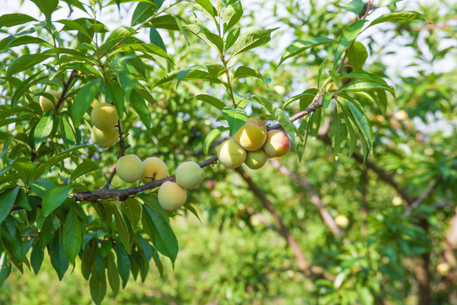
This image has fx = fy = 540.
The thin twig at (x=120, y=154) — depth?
roughly 74.7 cm
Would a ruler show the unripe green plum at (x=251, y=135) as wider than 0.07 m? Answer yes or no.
no
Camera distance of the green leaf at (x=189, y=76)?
roughly 71.4 cm
